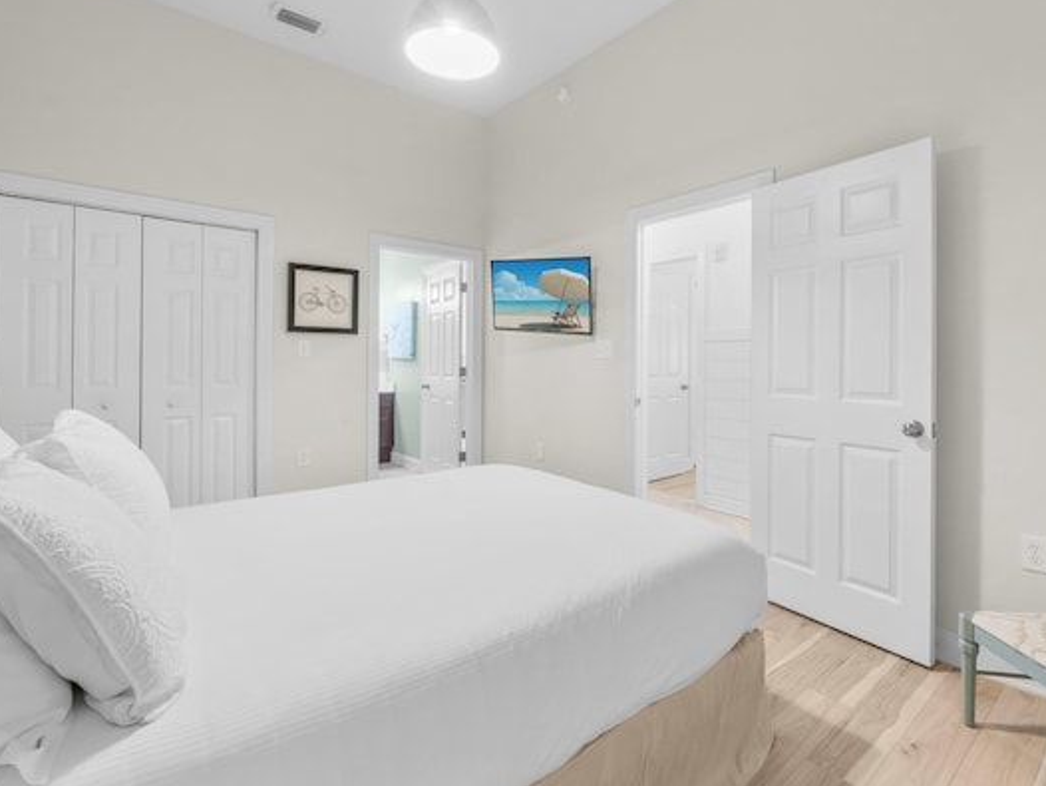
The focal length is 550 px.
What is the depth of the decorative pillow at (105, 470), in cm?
122.4
